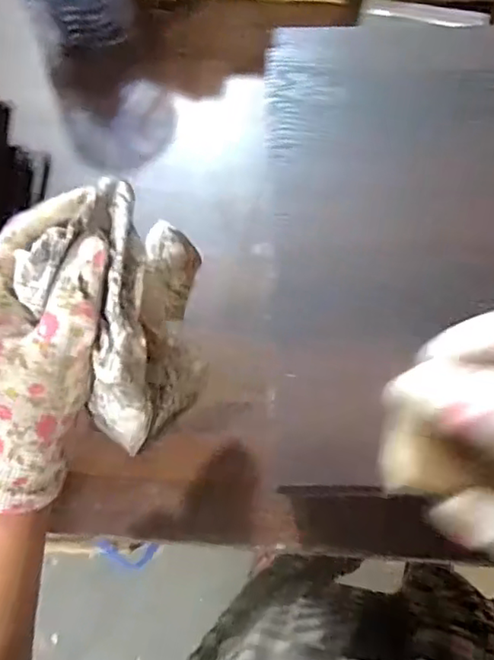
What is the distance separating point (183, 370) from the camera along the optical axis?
388 millimetres

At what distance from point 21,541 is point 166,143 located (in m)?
0.39

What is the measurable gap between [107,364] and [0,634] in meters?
0.15

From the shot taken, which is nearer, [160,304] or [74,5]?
[160,304]

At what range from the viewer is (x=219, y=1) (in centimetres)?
56.8

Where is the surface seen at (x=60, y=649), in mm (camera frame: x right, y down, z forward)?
(-358, 613, 1240)

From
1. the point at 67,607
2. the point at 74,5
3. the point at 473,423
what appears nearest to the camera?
the point at 473,423

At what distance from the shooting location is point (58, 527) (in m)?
0.49

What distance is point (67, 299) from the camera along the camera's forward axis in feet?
0.94

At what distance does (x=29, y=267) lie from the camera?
0.28 meters

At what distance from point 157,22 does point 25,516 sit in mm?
477

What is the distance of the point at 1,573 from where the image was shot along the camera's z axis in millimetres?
314

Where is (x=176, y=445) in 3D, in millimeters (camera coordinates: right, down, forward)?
(-56, 90, 492)

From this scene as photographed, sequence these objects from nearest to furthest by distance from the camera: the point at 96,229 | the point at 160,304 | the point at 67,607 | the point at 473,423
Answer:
the point at 473,423
the point at 96,229
the point at 160,304
the point at 67,607

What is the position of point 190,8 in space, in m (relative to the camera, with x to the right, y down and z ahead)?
(-0.056, -0.321, 0.575)

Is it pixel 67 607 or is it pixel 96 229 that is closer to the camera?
pixel 96 229

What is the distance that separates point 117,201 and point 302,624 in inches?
12.81

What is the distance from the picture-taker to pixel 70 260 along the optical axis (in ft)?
0.96

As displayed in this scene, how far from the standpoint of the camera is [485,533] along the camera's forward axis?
0.21m

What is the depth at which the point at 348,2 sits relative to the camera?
1.864ft

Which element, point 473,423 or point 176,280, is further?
point 176,280

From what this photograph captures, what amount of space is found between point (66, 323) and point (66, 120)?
363 millimetres

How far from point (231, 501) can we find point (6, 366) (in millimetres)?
249
